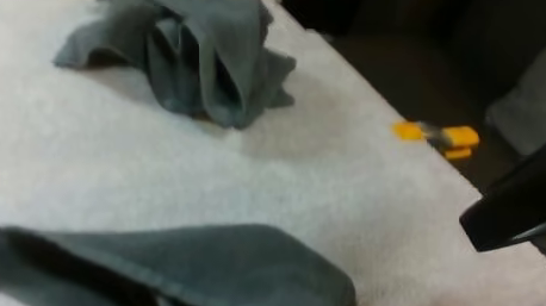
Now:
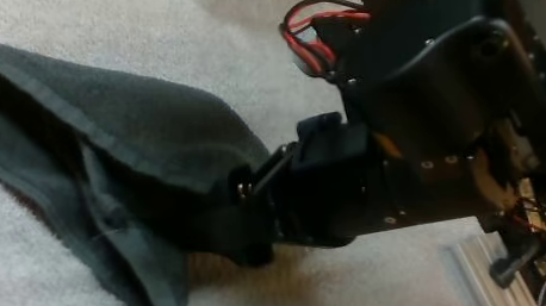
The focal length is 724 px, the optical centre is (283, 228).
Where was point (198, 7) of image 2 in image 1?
[241, 156]
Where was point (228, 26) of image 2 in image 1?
[271, 164]
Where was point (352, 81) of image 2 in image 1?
moved
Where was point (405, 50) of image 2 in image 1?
moved
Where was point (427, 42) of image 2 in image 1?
moved
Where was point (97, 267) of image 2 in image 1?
out of view
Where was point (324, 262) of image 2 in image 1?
out of view
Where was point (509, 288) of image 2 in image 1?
out of view
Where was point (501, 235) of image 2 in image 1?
out of view
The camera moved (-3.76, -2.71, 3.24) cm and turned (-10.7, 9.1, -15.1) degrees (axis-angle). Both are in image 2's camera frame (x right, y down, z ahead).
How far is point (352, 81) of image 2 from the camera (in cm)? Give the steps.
Match in image 1: it moved, so can't triangulate
Estimated depth ≈ 30.0 cm
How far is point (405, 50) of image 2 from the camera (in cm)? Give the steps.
Match in image 1: it moved, so can't triangulate
Estimated depth ≈ 28.4 cm
